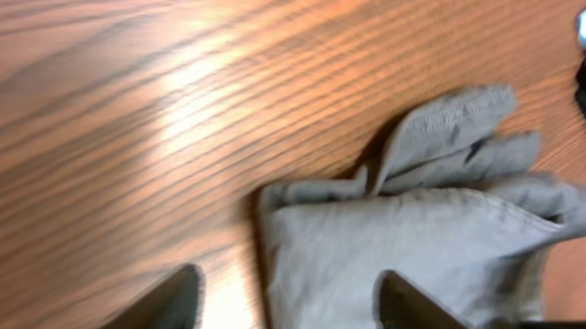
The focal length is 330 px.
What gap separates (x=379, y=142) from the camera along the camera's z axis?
0.791 ft

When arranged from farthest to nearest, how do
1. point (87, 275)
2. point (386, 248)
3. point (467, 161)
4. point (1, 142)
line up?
point (467, 161)
point (386, 248)
point (87, 275)
point (1, 142)

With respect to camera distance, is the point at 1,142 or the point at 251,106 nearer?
the point at 1,142

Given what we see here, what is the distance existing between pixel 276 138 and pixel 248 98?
0.030 m

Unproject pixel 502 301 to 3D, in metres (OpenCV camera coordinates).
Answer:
(0.191, 0.124, 0.295)

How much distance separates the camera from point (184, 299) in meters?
0.080

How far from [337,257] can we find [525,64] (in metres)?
0.266

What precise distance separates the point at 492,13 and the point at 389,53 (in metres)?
0.119

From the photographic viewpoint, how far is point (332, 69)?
216 mm

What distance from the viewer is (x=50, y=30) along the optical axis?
149mm

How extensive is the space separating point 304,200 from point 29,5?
0.169m

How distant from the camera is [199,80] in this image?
7.12 inches

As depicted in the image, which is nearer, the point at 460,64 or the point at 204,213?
the point at 204,213

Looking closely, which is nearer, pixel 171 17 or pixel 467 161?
pixel 171 17

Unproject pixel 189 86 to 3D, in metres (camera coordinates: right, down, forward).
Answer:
(-0.057, -0.043, 0.179)

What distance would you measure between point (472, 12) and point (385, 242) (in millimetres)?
205

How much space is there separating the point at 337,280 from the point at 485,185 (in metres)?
0.144

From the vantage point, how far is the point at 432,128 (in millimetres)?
248

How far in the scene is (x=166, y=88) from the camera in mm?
174

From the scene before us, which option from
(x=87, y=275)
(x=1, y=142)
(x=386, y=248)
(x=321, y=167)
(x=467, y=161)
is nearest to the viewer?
(x=1, y=142)

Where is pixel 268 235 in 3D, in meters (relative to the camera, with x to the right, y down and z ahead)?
(-0.014, 0.041, 0.185)

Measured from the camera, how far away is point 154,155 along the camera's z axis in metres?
0.176

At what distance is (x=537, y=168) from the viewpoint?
13.21 inches
